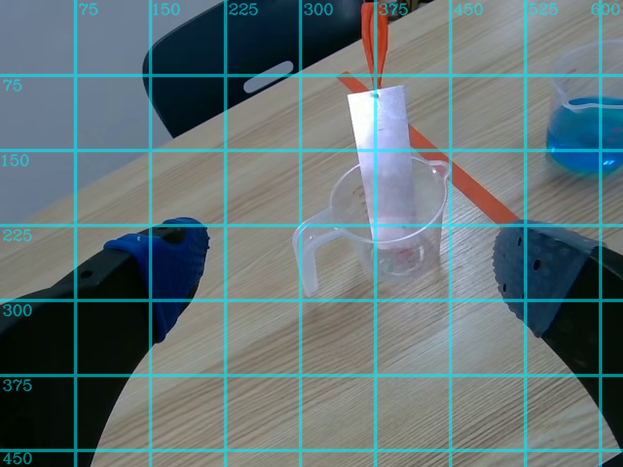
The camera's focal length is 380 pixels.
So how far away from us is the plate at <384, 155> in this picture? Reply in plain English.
Its depth is about 12.5 in.

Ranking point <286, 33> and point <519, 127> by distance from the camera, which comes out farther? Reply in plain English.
Probably point <286, 33>.

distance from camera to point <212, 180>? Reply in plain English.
About 20.6 in from the camera.

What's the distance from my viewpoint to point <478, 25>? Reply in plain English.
About 21.8 in from the camera.

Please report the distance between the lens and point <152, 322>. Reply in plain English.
Close to 3.8 in.

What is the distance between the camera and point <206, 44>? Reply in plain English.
It's about 27.0 in away.

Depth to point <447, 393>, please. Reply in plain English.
Its depth is about 11.4 in.

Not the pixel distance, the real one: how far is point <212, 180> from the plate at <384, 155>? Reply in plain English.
~11.2 in

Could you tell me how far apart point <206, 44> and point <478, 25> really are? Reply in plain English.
Approximately 17.9 in.

